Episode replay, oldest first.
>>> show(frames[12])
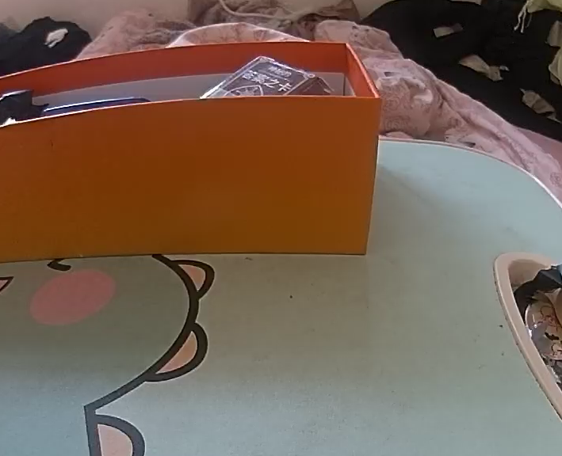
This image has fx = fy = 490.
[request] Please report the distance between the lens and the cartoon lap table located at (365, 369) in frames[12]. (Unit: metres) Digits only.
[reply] 0.158
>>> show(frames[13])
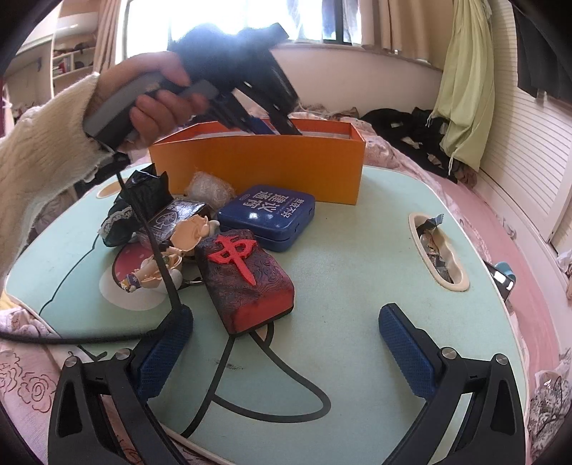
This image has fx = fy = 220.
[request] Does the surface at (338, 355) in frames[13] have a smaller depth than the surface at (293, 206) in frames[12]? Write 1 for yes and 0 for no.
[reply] 1
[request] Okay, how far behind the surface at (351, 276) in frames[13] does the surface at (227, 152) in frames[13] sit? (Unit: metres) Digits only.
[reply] 0.039
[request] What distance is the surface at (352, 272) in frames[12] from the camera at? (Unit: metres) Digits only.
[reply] 0.205
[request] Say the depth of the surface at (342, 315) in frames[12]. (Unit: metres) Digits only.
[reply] 0.181
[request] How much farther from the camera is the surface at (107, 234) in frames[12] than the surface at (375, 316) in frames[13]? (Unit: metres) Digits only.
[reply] 0.078
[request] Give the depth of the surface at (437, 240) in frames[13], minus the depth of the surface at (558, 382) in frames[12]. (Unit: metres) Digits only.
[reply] 0.035
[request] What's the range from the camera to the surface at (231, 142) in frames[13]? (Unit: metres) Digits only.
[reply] 0.184
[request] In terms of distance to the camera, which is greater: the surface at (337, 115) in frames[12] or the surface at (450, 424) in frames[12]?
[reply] surface at (337, 115) in frames[12]
